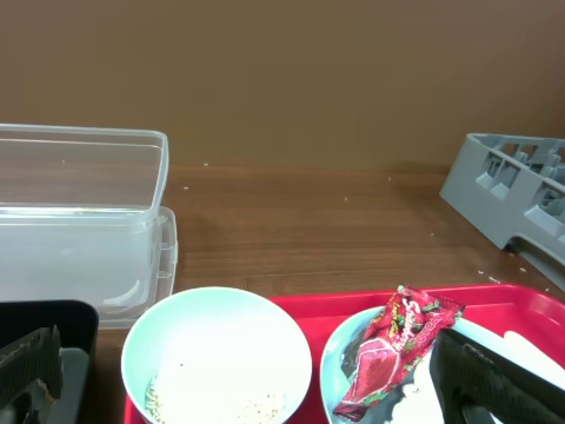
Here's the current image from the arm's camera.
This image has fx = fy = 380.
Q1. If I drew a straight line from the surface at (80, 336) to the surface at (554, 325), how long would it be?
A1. 425 mm

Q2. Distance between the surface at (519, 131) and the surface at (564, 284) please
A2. 367 mm

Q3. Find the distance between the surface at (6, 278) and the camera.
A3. 276 mm

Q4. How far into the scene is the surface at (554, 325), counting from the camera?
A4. 384 mm

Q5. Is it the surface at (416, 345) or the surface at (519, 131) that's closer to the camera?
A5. the surface at (416, 345)

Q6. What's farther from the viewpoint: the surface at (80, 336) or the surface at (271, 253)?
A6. the surface at (271, 253)

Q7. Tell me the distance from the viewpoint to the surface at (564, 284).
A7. 436 mm

